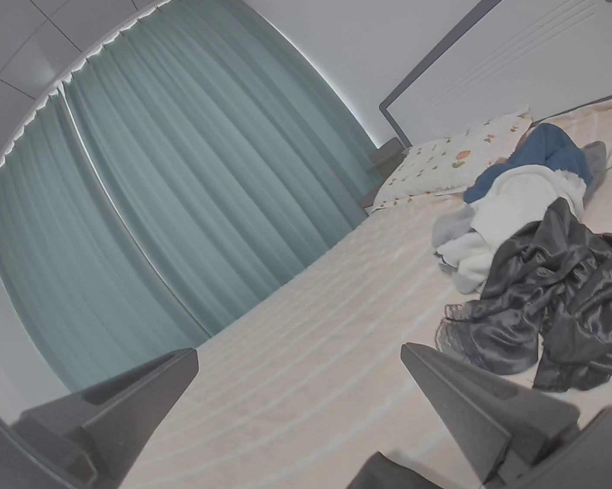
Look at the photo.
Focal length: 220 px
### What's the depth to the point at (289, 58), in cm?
around 134.4 cm

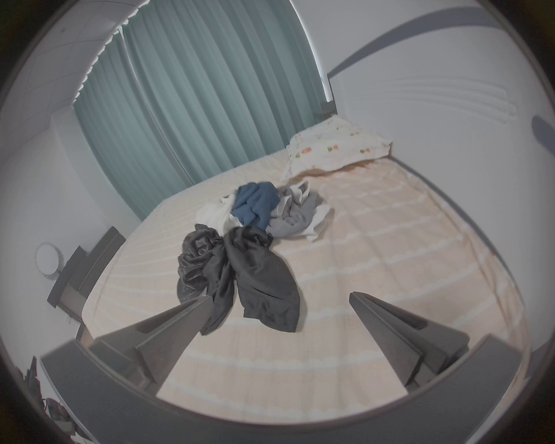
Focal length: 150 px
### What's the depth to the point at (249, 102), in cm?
around 114.9 cm

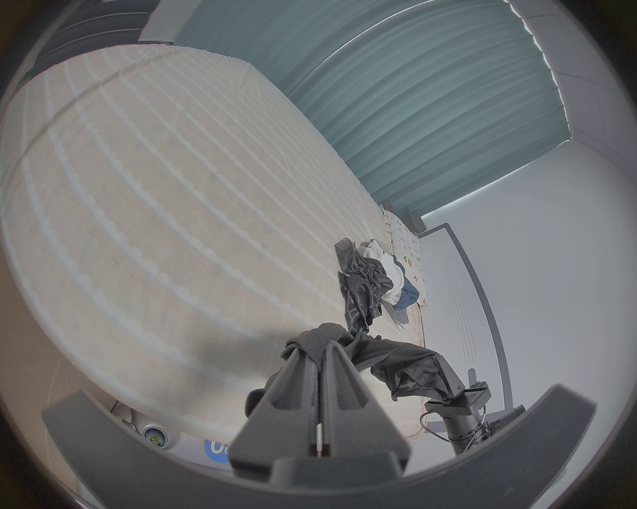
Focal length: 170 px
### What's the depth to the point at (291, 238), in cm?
around 41.6 cm

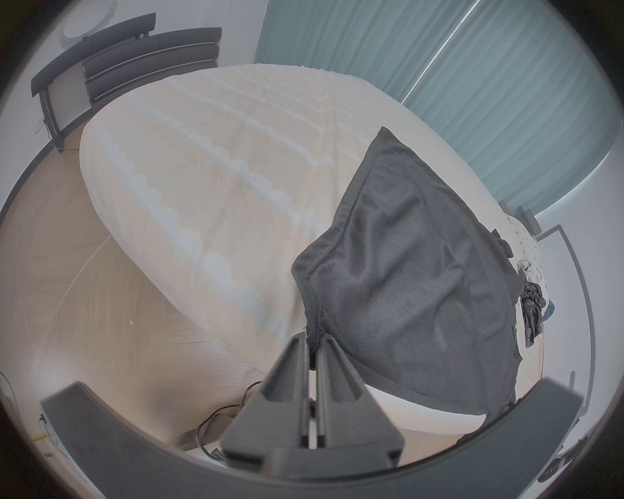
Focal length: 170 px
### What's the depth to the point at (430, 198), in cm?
around 23.8 cm

